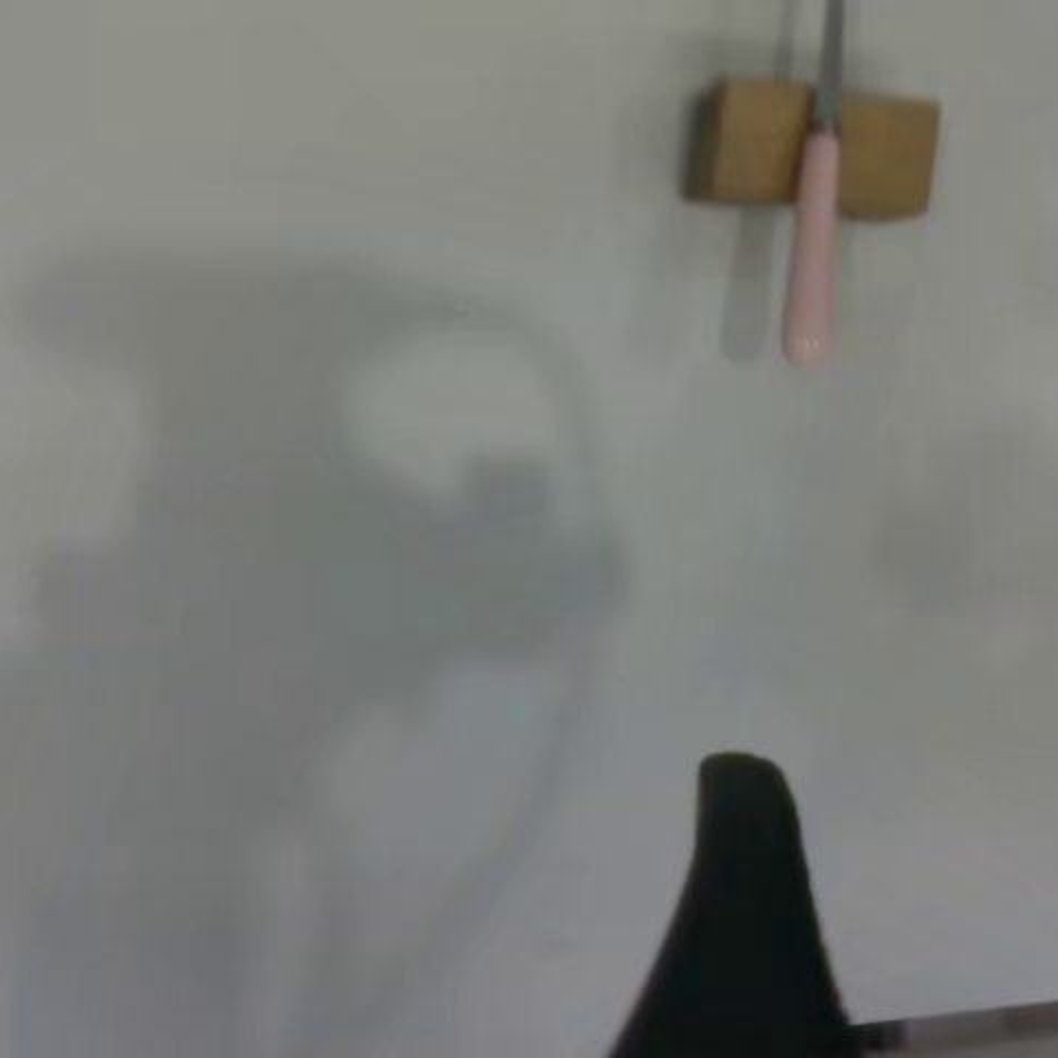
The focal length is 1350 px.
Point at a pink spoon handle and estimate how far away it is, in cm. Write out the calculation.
Pixel: (816, 221)
Edges: (807, 362), (818, 133)
Size in the image = sqrt((818 - 807)^2 + (362 - 133)^2) = 229 px
Real size ≈ 6.2 cm
Depth = focal length * real size / size in the image = 1350 * 6.2 / 229 = 36.6 cm
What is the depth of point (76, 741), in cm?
38.1
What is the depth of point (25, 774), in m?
0.379
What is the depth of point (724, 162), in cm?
37.0
